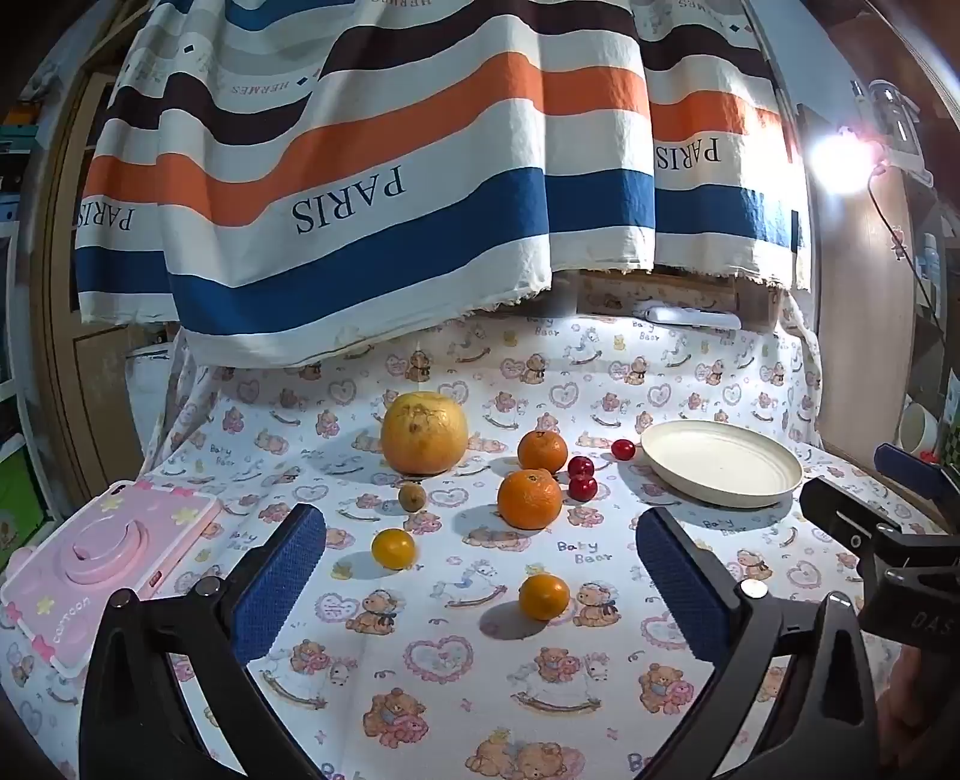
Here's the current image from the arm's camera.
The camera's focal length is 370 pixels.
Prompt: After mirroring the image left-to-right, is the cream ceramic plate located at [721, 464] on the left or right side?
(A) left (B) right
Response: (A)

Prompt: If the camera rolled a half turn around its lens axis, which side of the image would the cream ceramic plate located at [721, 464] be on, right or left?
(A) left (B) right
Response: (A)

